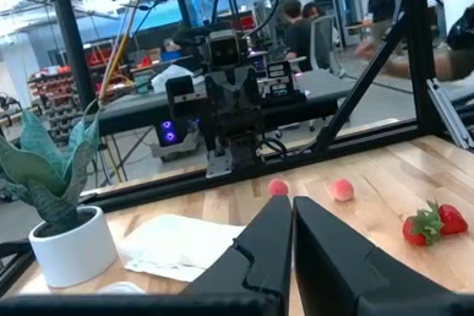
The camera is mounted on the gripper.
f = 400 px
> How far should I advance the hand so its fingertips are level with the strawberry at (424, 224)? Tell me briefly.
22.5 centimeters in the pointing direction.
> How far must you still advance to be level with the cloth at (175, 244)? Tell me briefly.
28.6 centimeters forward.
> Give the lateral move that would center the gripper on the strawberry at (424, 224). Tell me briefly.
14.8 centimeters to the right, more or less.
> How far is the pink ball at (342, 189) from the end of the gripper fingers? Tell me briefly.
roughly 36.8 centimeters
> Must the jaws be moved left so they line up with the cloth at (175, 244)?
Yes
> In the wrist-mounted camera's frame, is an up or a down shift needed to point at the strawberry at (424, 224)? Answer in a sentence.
Head down to aim at the strawberry at (424, 224).
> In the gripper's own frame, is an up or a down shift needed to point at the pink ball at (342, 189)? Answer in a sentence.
The gripper should go down.
